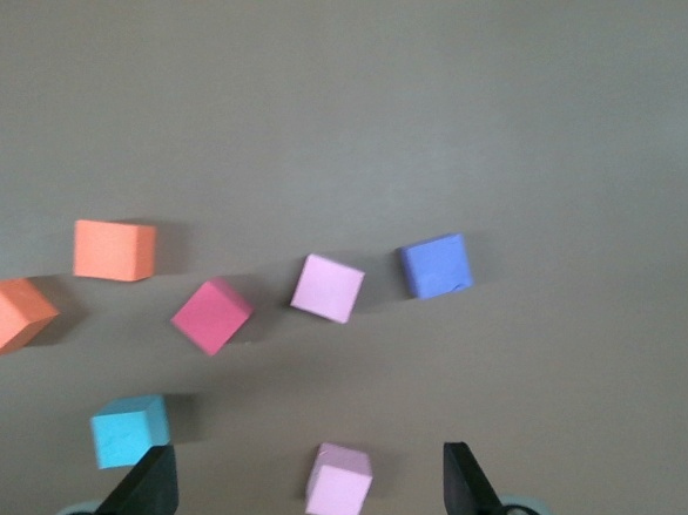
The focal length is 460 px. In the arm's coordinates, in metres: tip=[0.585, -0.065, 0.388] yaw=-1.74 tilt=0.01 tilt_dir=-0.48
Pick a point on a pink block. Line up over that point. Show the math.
Pink block: at (339, 483)
Where the gripper would land: (326, 306)
Gap right in the picture: about 0.012 m
Gap up in the picture: about -0.204 m
Picture right, in the arm's axes = (cos(yaw), sin(yaw)) = (cos(-1.74), sin(-1.74)) = (-0.168, -0.986)
Picture up, in the arm's axes = (-sin(yaw), cos(yaw)) = (0.986, -0.168)
Move = gap right * picture right + gap up * picture up = 0.012 * (-0.168, -0.986) + (-0.204) * (0.986, -0.168) = (-0.203, 0.022) m
Goal = tip + move = (0.585, -0.065) + (-0.203, 0.022) = (0.382, -0.043) m
Length of the move = sqrt((-0.203)^2 + 0.022^2) = 0.204 m
Lined up before the move (within 0.02 m)? 0.204 >= 0.02, so no
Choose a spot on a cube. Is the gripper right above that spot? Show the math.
Cube: at (130, 425)
Where the gripper would land: (326, 306)
Gap right in the picture: about -0.218 m
Gap up in the picture: about -0.131 m
Picture right, in the arm's axes = (cos(yaw), sin(yaw)) = (cos(-1.74), sin(-1.74)) = (-0.168, -0.986)
Picture up, in the arm's axes = (-sin(yaw), cos(yaw)) = (0.986, -0.168)
Move = gap right * picture right + gap up * picture up = -0.218 * (-0.168, -0.986) + (-0.131) * (0.986, -0.168) = (-0.093, 0.237) m
Goal = tip + move = (0.585, -0.065) + (-0.093, 0.237) = (0.492, 0.172) m
Length of the move = sqrt((-0.093)^2 + 0.237^2) = 0.255 m
Lined up (within 0.02 m)? 0.255 >= 0.02, so no
